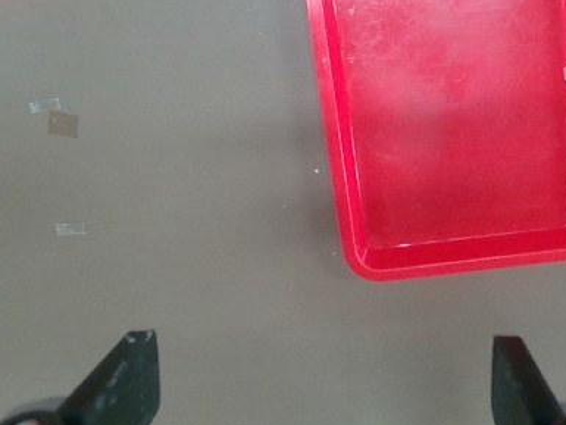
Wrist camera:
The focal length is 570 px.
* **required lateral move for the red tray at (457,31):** right
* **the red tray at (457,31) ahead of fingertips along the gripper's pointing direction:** 39.5 cm
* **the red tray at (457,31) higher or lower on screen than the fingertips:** higher
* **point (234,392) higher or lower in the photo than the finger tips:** lower
